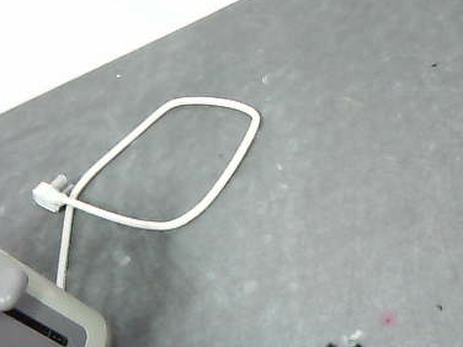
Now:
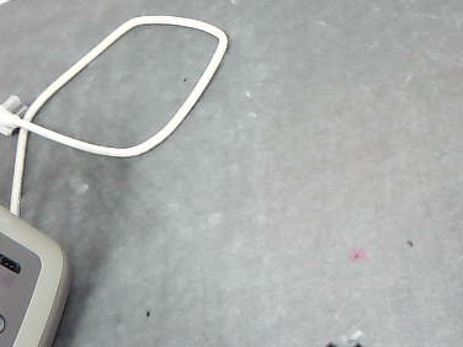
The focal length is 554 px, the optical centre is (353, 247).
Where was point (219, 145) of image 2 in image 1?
[253, 216]
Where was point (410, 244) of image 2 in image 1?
[440, 308]
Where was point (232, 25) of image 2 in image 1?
[263, 103]
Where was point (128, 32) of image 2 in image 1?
[167, 112]
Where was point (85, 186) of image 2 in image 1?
[127, 258]
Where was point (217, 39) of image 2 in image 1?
[250, 117]
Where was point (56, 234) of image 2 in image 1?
[99, 305]
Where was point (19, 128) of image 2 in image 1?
[65, 205]
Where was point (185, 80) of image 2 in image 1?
[221, 156]
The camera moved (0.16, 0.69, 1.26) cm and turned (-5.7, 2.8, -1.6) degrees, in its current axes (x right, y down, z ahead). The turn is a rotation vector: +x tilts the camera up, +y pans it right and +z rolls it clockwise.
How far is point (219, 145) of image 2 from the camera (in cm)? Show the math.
In image 1: (253, 216)
Lens distortion: small
With the camera's turn undone = (253, 216) rotated by (5.7, -2.8, 1.6) degrees = (225, 156)
Shift in y = 156 - 145 = 11 px
Pixels from centre = 156 - 247 = -91 px
Depth = (focal length × move down - pixels from centre × move ahead) / shift = (554 × 0.69 - (-91) × 1.26) / 11 = (382.26 - (-114.66)) / 11 = 496.92 / 11 = 45.2 cm
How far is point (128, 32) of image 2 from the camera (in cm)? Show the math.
In image 1: (167, 112)
Lens distortion: small
With the camera's turn undone = (167, 112) rotated by (5.7, -2.8, 1.6) degrees = (135, 43)
Shift in y = 43 - 32 = 11 px
Pixels from centre = 43 - 247 = -204 px
Depth = (focal length × move down - pixels from centre × move ahead) / shift = (554 × 0.69 - (-204) × 1.26) / 11 = (382.26 - (-257.04)) / 11 = 639.3 / 11 = 58.1 cm
